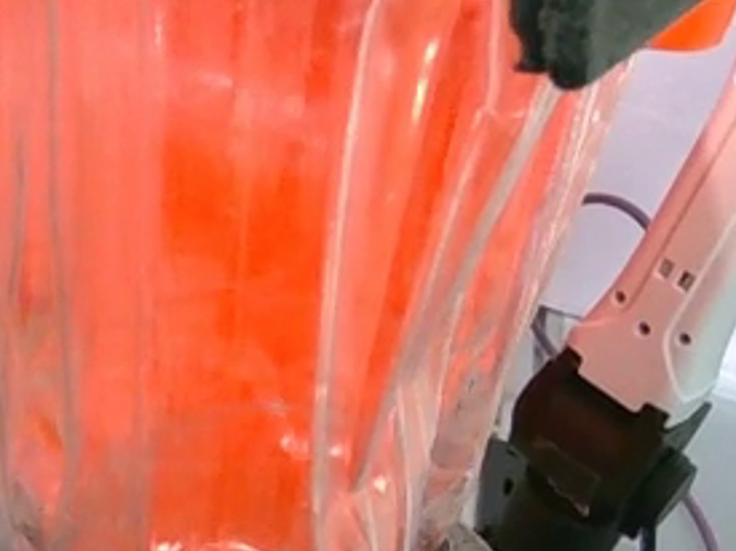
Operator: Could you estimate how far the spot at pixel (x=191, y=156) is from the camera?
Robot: 11 centimetres
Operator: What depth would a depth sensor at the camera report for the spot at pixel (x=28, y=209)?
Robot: 11 centimetres
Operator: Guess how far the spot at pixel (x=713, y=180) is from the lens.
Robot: 50 centimetres
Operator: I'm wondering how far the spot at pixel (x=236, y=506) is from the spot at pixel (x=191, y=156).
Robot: 4 centimetres
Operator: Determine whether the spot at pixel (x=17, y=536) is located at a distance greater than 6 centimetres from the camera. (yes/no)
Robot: yes
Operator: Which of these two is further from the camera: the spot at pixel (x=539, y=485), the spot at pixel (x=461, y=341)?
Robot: the spot at pixel (x=539, y=485)
